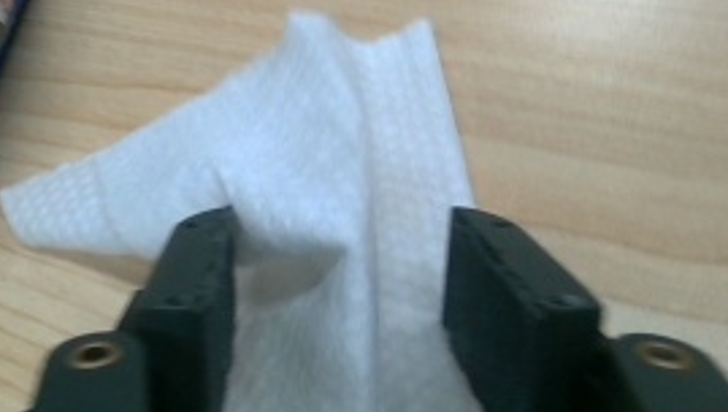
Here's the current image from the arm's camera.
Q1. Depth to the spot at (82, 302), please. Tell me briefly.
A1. Depth: 114 millimeters.

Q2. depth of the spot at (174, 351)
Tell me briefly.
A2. 69 millimeters.

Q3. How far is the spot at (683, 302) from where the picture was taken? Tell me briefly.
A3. Close to 115 millimeters.

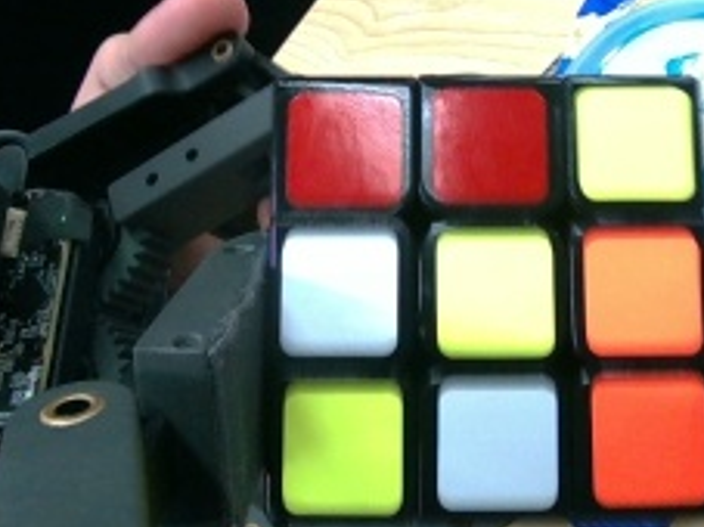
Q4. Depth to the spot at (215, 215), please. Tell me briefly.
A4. Depth: 146 millimeters.

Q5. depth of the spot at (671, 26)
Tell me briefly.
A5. 191 millimeters.

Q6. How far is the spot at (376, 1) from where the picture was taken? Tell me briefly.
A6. Close to 397 millimeters.

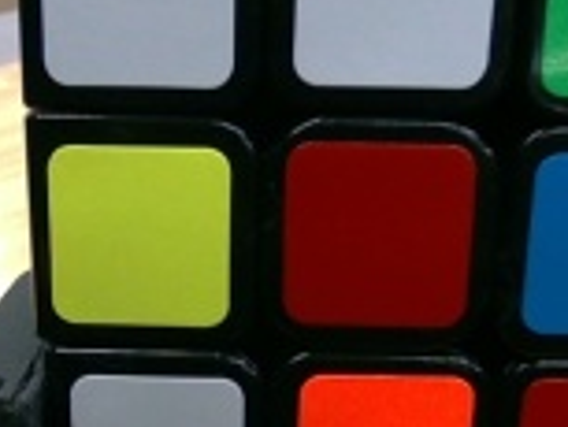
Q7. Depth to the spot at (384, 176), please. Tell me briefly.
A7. Depth: 72 millimeters.

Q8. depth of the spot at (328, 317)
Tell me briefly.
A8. 75 millimeters.

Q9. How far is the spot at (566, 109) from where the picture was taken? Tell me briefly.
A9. Close to 71 millimeters.

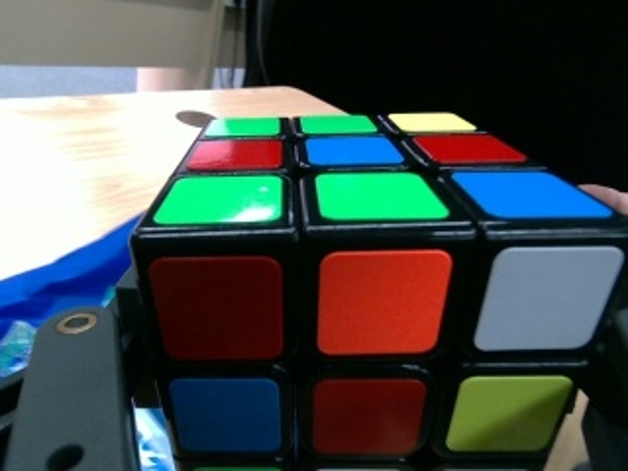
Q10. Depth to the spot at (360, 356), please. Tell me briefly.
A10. Depth: 67 millimeters.

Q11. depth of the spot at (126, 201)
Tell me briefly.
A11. 296 millimeters.

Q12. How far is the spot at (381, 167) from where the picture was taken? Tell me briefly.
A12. Close to 75 millimeters.

